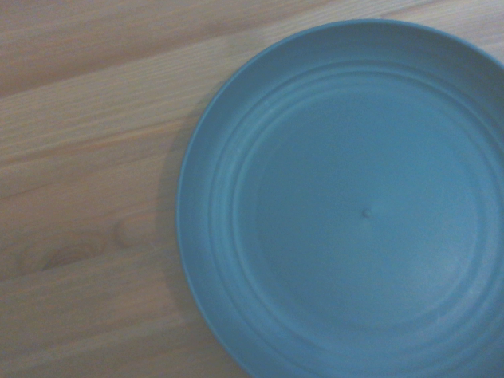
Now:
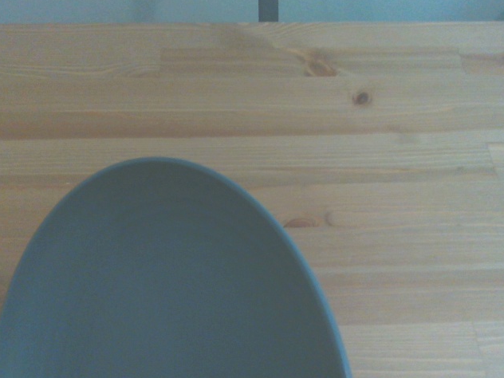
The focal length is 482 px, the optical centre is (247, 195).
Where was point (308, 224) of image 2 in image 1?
[85, 254]
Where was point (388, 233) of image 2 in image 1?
[222, 236]
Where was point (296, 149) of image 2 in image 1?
[50, 112]
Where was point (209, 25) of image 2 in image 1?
out of view
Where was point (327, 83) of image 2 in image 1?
out of view
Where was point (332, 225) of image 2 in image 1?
[126, 245]
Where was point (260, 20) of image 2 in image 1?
out of view
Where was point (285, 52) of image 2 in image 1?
out of view
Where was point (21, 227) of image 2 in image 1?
out of view
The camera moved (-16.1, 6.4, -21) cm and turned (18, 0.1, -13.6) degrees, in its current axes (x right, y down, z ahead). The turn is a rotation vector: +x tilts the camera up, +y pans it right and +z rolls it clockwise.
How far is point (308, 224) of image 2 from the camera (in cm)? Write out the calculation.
In image 1: (85, 254)
Lens distortion: small
Without the rotation = (85, 254) rotated by (-18, -0.1, 13.6) degrees = (42, 373)
Parallax in x = 42 - 308 = -266 px
Pixels from centre = 42 - 247 = -205 px
Depth = (focal length * move right - pixels from centre * move ahead) / parallax = (482 * (-16.1) - (-205) * (-21)) / (-266) = (-7760.2 - 4305) / (-266) = -12065.2 / (-266) = 45.4 cm
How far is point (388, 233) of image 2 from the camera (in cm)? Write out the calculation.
In image 1: (222, 236)
Lens distortion: small
Without the rotation = (222, 236) rotated by (-18, -0.1, 13.6) degrees = (191, 389)
Parallax in x = 191 - 388 = -197 px
Pixels from centre = 191 - 247 = -56 px
Depth = (focal length * move right - pixels from centre * move ahead) / parallax = (482 * (-16.1) - (-56) * (-21)) / (-197) = (-7760.2 - 1176) / (-197) = -8936.2 / (-197) = 45.4 cm
